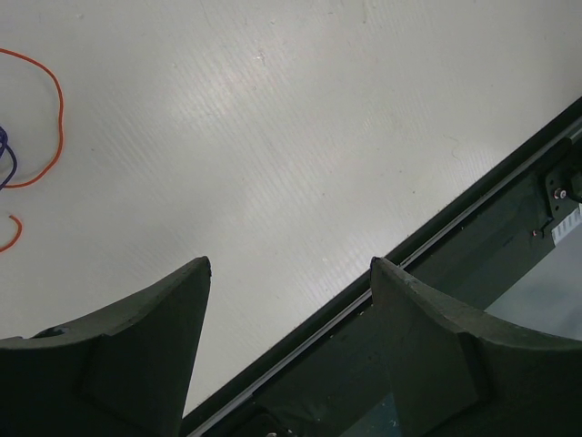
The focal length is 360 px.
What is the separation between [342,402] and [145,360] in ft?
1.22

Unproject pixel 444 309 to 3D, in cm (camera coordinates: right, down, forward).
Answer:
(3.8, 2.1, 9.0)

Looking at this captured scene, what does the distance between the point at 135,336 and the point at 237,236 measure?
8.82 inches

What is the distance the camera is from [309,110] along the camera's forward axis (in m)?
0.30

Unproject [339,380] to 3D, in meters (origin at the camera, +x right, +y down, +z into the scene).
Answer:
(0.051, 0.172, 0.393)

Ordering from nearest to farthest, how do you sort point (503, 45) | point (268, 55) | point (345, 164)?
point (268, 55)
point (345, 164)
point (503, 45)

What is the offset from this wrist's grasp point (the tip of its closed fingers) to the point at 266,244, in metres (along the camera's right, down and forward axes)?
(-0.022, 0.001, 0.167)

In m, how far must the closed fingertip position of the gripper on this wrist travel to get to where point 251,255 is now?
0.17

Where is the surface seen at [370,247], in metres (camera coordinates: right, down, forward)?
(0.078, 0.023, 0.361)

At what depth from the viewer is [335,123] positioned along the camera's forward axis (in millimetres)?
308

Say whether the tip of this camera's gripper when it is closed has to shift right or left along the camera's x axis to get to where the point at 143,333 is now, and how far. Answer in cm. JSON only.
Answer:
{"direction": "left", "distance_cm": 3.4}

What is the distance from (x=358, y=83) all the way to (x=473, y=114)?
0.14m

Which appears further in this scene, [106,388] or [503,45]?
[503,45]

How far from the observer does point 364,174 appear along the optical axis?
333 mm

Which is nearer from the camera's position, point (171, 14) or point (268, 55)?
point (171, 14)

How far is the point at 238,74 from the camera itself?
267 mm

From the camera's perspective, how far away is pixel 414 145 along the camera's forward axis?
34.6 centimetres

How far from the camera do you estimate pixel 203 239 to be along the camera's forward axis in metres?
0.29

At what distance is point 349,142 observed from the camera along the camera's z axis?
319mm

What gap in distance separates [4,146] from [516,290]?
55.7cm

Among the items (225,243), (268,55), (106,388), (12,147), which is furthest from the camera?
(225,243)

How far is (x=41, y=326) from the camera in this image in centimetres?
26.6

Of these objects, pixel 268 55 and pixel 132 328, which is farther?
pixel 268 55

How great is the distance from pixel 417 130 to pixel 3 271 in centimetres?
35.9

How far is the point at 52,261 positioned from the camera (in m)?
0.26

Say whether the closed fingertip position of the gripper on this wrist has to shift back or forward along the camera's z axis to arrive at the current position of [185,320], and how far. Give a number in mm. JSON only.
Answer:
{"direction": "back", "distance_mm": 33}
